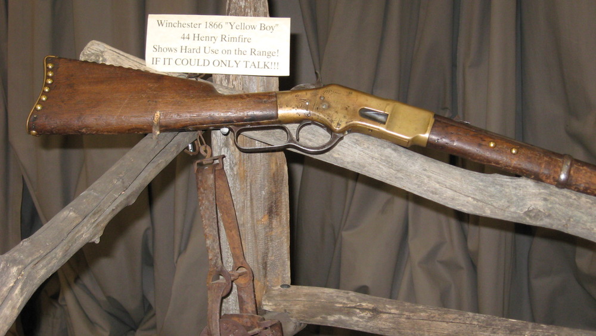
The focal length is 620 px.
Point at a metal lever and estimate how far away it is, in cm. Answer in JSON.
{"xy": [288, 139], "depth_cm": 88.3}
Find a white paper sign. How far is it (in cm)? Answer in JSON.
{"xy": [219, 44], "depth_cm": 90.9}
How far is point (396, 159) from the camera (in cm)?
89.4
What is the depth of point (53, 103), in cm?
87.3
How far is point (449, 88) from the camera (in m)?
1.10
